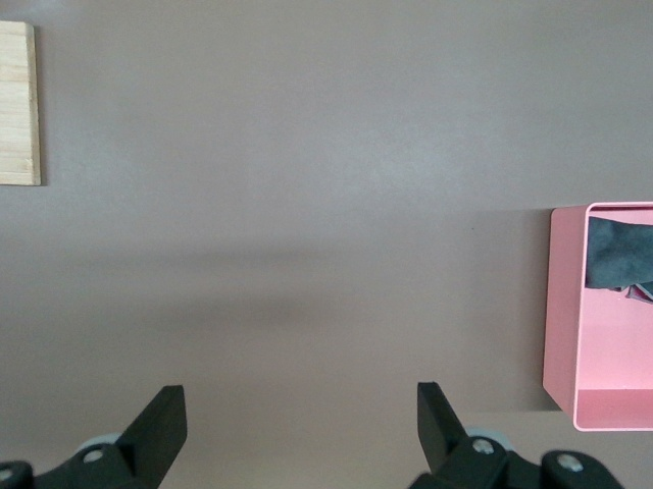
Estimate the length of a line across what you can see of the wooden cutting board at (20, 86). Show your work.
Actual span ≈ 23.8 cm
Opposite edges: (20, 22), (20, 184)
Span in the image = 184 − 22 = 162 px
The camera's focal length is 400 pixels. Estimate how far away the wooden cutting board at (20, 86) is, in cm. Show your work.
Distance from the camera = focal length × actual span ÷ span in the image = 400 × 23.8 ÷ 162 = 58.8 cm
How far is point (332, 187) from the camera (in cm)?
61.5
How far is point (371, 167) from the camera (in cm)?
61.1
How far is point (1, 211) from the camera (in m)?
0.624
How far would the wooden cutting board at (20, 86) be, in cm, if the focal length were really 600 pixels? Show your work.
Distance from the camera = focal length × actual span ÷ span in the image = 600 × 23.8 ÷ 162 = 88.1 cm
